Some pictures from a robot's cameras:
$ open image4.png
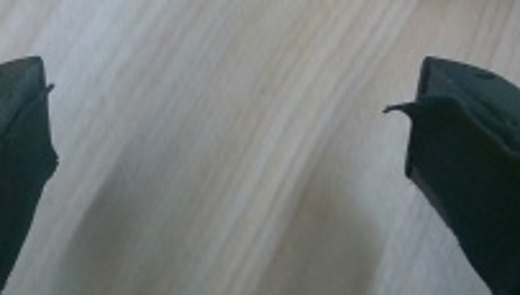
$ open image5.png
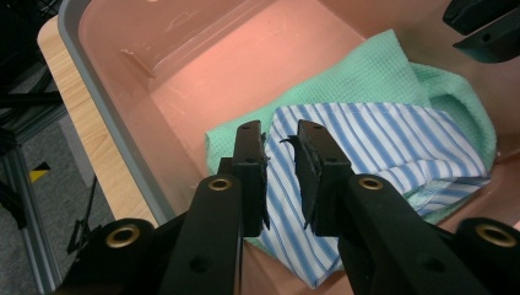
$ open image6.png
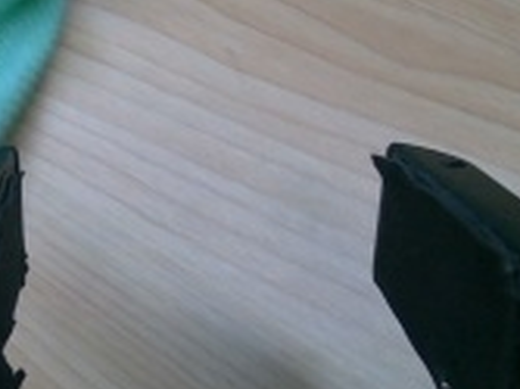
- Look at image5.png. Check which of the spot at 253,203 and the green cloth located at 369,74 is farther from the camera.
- The green cloth located at 369,74.
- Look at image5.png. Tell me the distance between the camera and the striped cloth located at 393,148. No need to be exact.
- 16 cm.
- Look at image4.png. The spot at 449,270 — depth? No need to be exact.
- 12 cm.
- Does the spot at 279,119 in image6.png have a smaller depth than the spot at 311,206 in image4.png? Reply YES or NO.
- NO.
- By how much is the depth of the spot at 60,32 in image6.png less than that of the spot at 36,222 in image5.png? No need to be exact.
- 80 cm.
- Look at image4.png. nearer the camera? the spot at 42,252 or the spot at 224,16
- The spot at 42,252.
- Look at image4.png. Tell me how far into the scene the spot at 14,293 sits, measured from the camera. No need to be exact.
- 11 cm.
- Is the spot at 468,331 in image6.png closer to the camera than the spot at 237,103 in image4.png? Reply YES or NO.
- YES.
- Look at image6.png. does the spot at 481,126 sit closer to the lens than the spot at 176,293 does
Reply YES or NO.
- NO.
